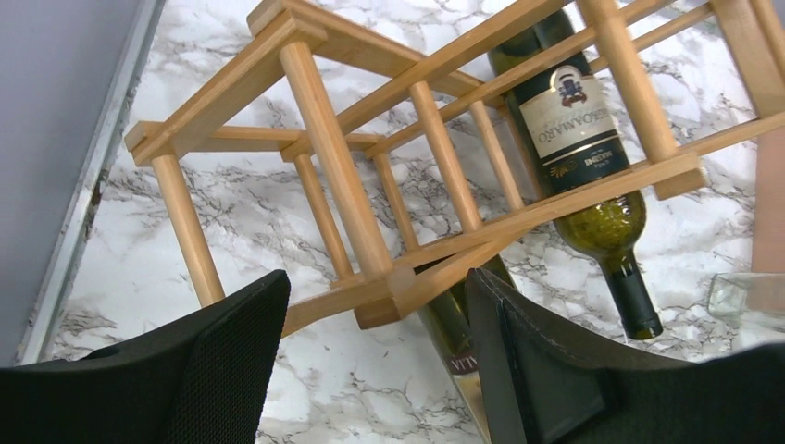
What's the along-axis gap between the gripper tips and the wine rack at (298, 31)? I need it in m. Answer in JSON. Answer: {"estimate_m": 0.070}
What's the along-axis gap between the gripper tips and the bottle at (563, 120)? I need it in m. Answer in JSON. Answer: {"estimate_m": 0.186}
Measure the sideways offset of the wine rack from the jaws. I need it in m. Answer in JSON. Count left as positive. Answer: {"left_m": 0.028}
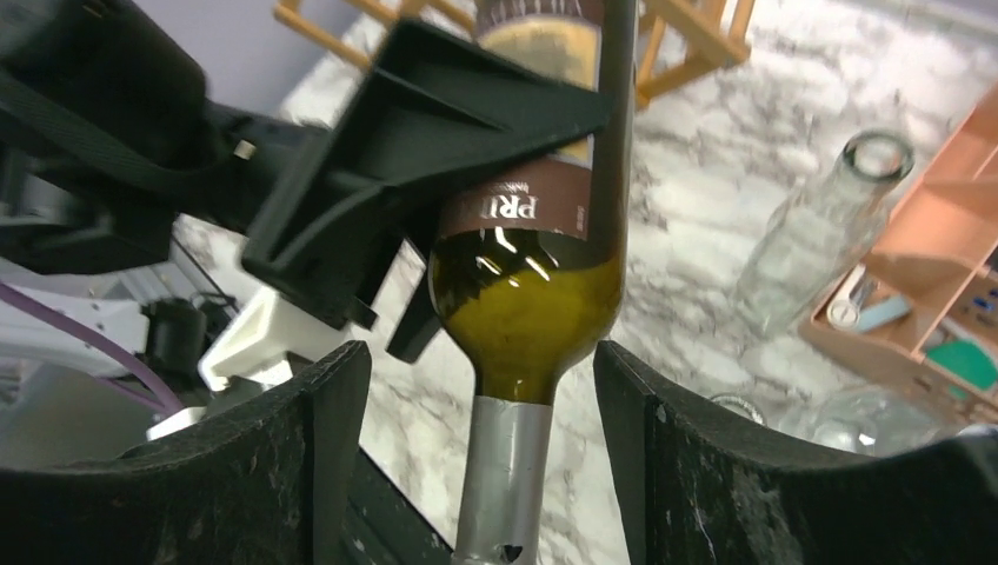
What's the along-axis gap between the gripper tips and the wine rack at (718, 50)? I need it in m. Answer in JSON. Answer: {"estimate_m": 0.300}
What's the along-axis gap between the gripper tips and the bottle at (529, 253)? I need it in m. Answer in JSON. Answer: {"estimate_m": 0.031}
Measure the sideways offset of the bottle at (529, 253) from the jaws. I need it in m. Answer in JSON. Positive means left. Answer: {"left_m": -0.014}
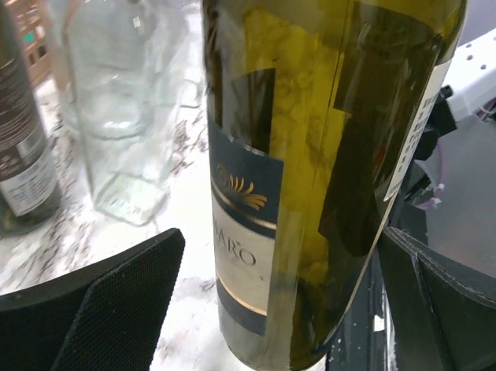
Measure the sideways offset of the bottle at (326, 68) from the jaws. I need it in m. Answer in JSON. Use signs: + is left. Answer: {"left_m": -0.013}
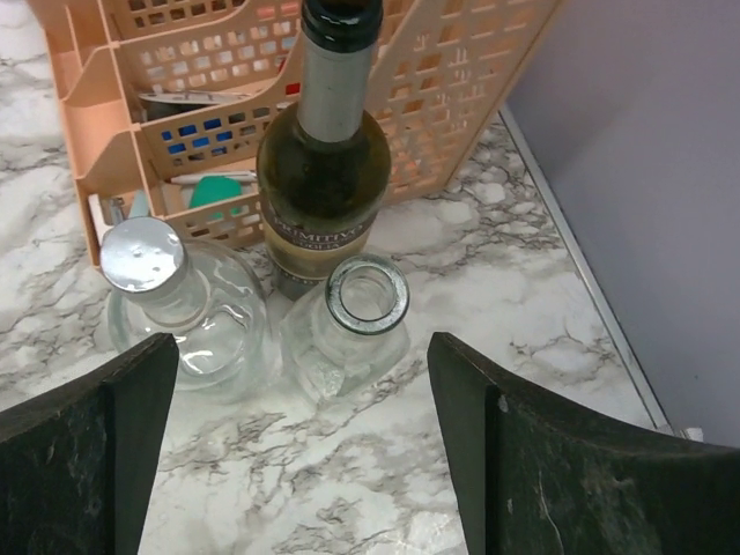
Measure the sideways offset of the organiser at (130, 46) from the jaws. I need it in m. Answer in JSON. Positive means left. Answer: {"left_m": 0.150}
